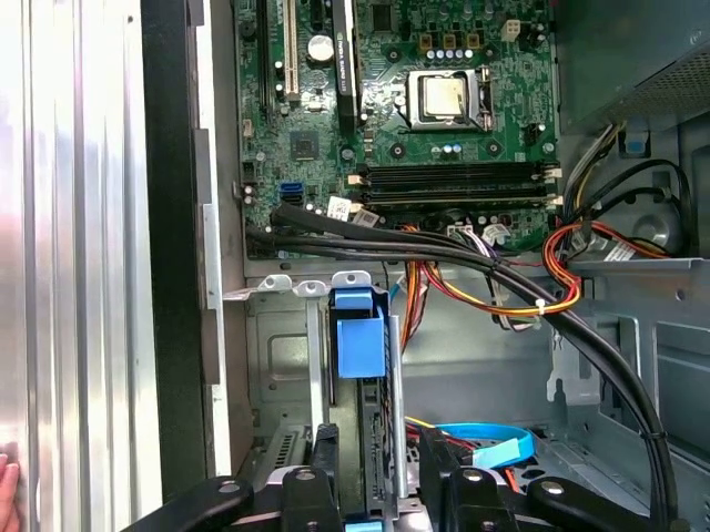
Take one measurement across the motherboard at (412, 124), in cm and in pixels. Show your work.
True span ≈ 24.2 cm
Edge pixels: (241, 124), (554, 124)
Apparent span = 554 - 241 = 313 px
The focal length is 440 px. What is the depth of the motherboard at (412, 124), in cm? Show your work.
Depth = focal length · true span / apparent span = 440 · 24.2 / 313 = 34.0 cm
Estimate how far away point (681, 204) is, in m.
0.345
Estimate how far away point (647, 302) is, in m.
0.247
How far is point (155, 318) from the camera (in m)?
0.177
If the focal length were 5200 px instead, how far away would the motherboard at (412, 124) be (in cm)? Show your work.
Depth = focal length · true span / apparent span = 5200 · 24.2 / 313 = 402.0 cm
